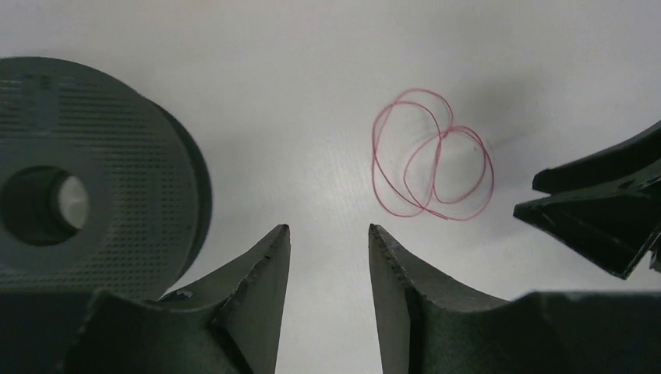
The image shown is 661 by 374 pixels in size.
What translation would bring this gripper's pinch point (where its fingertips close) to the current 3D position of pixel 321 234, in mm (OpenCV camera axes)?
(-9, 21, 173)

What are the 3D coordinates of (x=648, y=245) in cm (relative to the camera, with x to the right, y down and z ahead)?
(19.8, 3.2, 20.5)

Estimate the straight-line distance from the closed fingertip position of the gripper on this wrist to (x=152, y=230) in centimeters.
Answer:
15.3

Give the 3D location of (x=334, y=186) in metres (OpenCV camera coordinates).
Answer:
(0.002, -0.006, 0.322)

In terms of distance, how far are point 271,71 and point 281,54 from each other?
1.8cm

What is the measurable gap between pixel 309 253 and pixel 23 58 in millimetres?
255

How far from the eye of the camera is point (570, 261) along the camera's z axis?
362 mm

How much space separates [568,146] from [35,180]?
19.14 inches

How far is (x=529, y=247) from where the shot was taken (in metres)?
0.35

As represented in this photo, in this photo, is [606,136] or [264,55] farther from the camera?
[606,136]

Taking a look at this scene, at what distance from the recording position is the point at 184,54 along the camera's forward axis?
299 mm

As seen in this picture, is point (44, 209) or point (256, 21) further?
point (256, 21)

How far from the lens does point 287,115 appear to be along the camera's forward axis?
31.4 centimetres

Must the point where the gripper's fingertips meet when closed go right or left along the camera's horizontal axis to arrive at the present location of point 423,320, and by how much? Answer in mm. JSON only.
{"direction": "right", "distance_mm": 18}

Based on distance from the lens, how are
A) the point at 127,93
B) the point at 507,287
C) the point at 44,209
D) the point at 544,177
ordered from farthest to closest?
1. the point at 507,287
2. the point at 544,177
3. the point at 44,209
4. the point at 127,93

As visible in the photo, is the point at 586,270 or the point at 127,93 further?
the point at 586,270

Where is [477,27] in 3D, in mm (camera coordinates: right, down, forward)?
(149, -169, 337)

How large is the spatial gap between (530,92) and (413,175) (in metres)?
0.16

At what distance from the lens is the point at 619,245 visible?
0.22m

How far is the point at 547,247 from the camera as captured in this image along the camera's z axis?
35.7cm

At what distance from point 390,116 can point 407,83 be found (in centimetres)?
3.7

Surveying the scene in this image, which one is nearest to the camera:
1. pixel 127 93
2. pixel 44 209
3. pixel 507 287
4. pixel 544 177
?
pixel 127 93

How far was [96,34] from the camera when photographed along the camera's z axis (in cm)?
28.9

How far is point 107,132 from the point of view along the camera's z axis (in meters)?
0.23

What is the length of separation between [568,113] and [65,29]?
492 mm

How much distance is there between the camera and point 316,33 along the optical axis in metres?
0.32

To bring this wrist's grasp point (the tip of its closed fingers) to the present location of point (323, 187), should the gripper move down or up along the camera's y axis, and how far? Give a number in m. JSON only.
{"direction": "up", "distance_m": 0.024}
